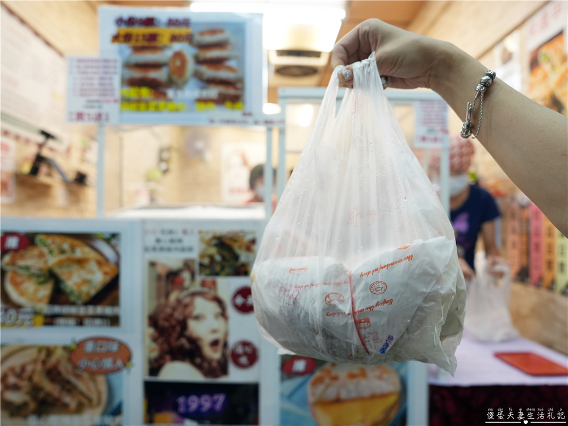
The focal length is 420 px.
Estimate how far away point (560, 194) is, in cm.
67.4
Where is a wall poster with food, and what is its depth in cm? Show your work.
Position in the image: (184, 62)
Opposite edges: (101, 51), (261, 72)
Apparent span = sqrt((261 - 101)**2 + (72 - 51)**2) = 161 px
Physical span ~ 54.0 cm
Depth = focal length * physical span / apparent span = 420 * 54.0 / 161 = 140.9 cm
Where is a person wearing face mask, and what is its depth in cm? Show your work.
Position in the image: (470, 209)
Opposite edges: (455, 136), (491, 272)
Apparent span = sqrt((491 - 455)**2 + (272 - 136)**2) = 141 px
Physical span ~ 64.3 cm
Depth = focal length * physical span / apparent span = 420 * 64.3 / 141 = 191.5 cm
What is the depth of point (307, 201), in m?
0.768
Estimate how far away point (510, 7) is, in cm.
196.6
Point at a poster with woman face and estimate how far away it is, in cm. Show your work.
Position in the image: (186, 322)
Opposite edges: (173, 258), (196, 379)
Apparent span = sqrt((196 - 173)**2 + (379 - 258)**2) = 123 px
Physical span ~ 40.0 cm
Depth = focal length * physical span / apparent span = 420 * 40.0 / 123 = 136.6 cm
